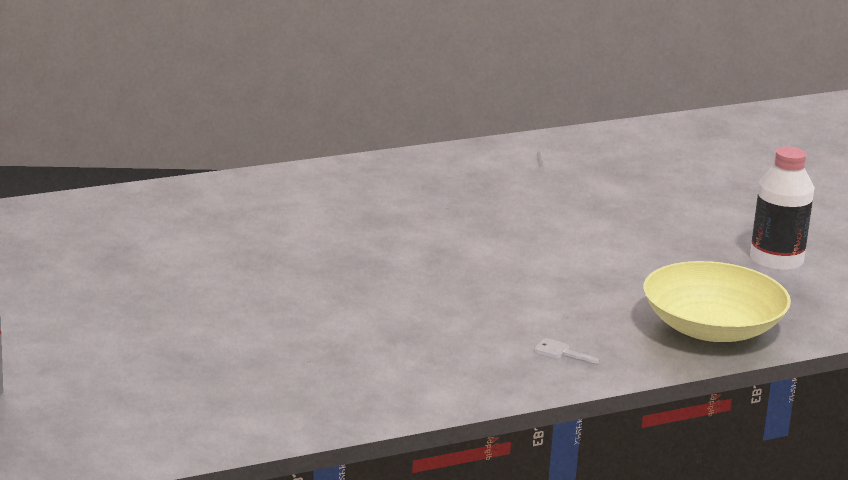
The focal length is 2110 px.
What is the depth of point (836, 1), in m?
4.428
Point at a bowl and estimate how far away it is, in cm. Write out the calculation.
Location: (716, 300)
Opposite edges: (648, 301), (790, 301)
Apparent size = 790 - 648 = 142 px
Real size ≈ 13.6 cm
Distance = focal length · real size / apparent size = 2110 · 13.6 / 142 = 202.1 cm
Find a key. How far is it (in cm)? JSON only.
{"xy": [561, 350], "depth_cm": 191.7}
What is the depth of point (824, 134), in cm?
244.6
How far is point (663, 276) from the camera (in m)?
2.012
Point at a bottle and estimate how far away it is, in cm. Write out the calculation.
Location: (783, 212)
Opposite edges: (775, 268), (791, 147)
Apparent size = √((791 - 775)² + (268 - 147)²) = 122 px
Real size ≈ 12.3 cm
Distance = focal length · real size / apparent size = 2110 · 12.3 / 122 = 212.7 cm
